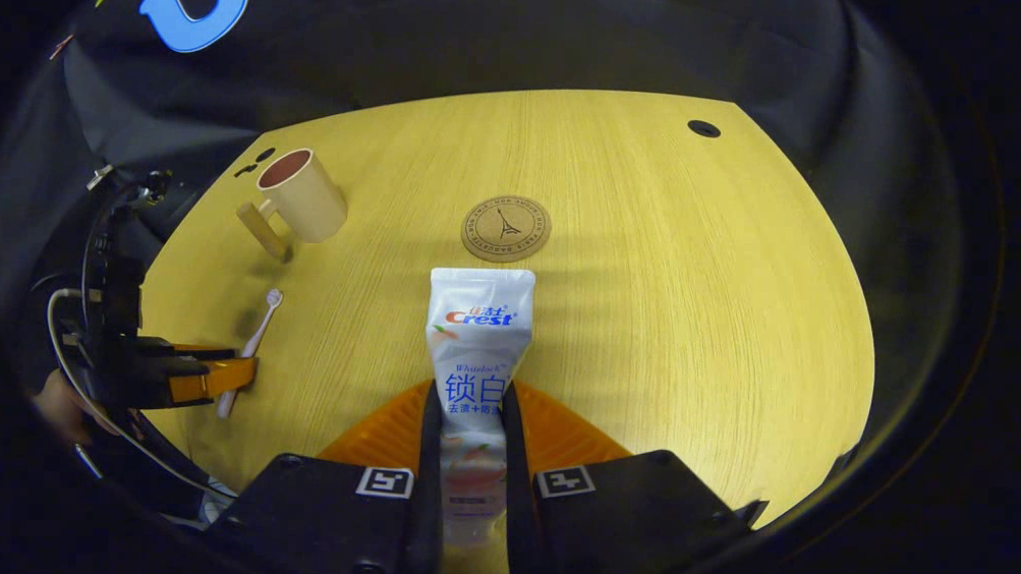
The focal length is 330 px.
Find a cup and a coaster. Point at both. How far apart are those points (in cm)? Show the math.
Cup: pixel (301, 195), depth ≈ 32.6 cm
Coaster: pixel (505, 226), depth ≈ 34.4 cm
Offset in the image plane ≈ 22.7 cm
Depth offset = 34.4 - 32.6 = 1.8 cm
Straight-line distance = √(offset in the image plane² + depth offset²) = √(22.7² + 1.8²) = 22.8 cm
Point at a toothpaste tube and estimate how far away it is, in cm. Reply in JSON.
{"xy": [478, 314], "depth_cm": 14.2}
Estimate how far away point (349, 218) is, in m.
0.402
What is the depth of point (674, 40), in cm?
35.7
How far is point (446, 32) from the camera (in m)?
0.428
